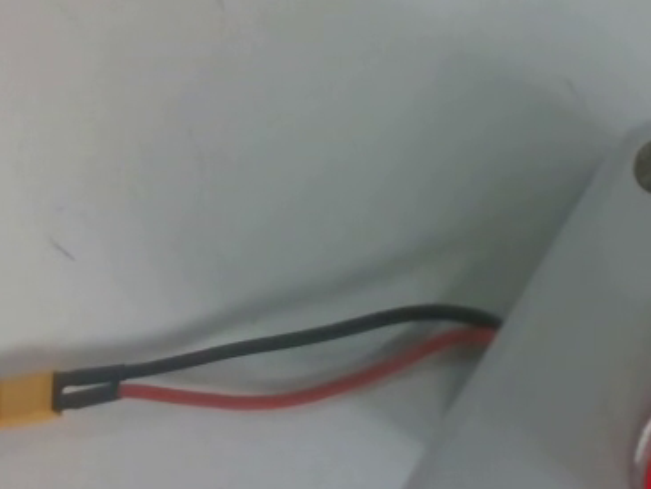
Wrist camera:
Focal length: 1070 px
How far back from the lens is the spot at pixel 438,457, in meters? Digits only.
0.152
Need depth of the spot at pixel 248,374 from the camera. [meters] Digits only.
0.226
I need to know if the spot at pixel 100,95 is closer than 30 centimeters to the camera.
Yes
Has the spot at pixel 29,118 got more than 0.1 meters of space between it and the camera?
Yes
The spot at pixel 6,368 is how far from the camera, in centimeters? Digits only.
23.8
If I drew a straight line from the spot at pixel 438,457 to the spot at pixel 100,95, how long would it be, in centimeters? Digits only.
12.1
